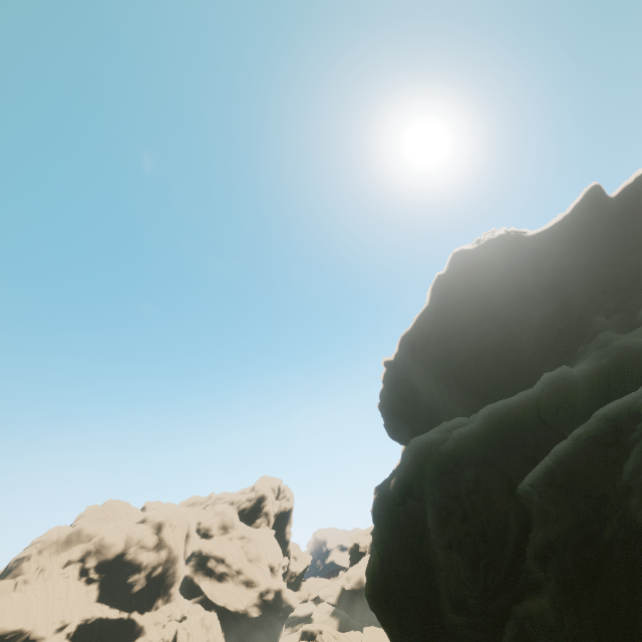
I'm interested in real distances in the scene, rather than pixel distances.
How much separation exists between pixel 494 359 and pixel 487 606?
24167 millimetres

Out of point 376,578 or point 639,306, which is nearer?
point 376,578

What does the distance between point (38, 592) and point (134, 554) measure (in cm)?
1549

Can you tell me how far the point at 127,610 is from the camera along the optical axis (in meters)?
61.6

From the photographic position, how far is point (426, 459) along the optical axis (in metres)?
25.7

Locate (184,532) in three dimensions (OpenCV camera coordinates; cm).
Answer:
(-3271, 5045, 7669)

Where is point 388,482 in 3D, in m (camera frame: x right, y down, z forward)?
(5.94, 14.13, 28.17)

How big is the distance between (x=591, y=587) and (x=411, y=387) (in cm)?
3587

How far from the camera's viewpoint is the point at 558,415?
23.9m

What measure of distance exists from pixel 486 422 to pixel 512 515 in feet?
19.9

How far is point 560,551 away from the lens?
16344mm

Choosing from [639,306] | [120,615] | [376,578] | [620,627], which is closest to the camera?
[620,627]

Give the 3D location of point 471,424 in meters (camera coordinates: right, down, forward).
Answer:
(11.70, 8.05, 24.88)

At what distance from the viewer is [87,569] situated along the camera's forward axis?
6575 cm

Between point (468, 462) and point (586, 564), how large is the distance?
26.4ft

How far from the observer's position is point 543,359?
3556cm

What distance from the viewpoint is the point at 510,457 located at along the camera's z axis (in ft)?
72.9

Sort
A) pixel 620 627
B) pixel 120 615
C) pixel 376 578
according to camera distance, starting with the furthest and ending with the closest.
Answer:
1. pixel 120 615
2. pixel 376 578
3. pixel 620 627

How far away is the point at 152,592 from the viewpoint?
65.8m

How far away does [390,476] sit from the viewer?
28.4 meters

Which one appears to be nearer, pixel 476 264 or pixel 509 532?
pixel 509 532

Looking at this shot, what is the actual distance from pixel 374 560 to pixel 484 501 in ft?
39.2

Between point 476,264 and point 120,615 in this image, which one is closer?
point 476,264
